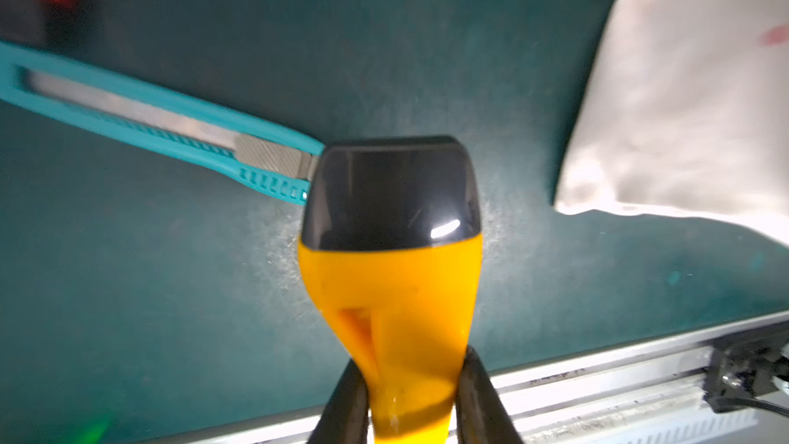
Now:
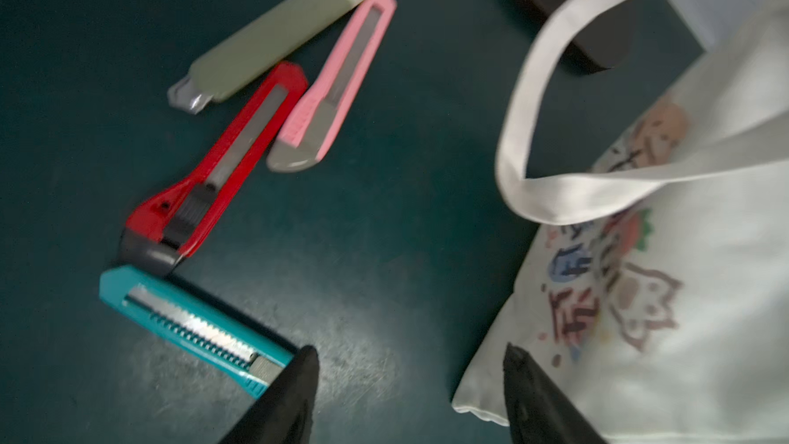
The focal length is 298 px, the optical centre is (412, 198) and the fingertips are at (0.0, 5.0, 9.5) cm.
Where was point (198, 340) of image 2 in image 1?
[149, 129]
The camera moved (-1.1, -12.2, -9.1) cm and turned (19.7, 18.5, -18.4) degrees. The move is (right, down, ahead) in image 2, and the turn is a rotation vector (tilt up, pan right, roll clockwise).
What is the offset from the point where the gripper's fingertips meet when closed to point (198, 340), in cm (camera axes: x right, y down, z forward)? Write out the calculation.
In image 1: (149, 129)
Lens distortion: small
With the camera's turn undone = (149, 129) rotated by (-19.7, -18.5, 18.4) degrees = (-19, 100)
Parallax in y = 100 − 340 = -240 px
Pixels from centre = 100 − 198 = -98 px
Depth = (focal length × move down − pixels from centre × move ahead) ÷ parallax = (298 × (-12.2) − (-98) × (-9.1)) ÷ (-240) = (-3635.6 − 891.8) ÷ (-240) = -4527.4 ÷ (-240) = 18.9 cm
Right of the camera ≈ -13.6 cm
Down from the camera ≈ 8.5 cm
Offset = (right, down, depth) − fingertips = (-13.6, 8.5, 18.9) − (0.0, 5.0, 9.5) = (-13.6, 3.5, 9.4) cm
Between the fingers? no
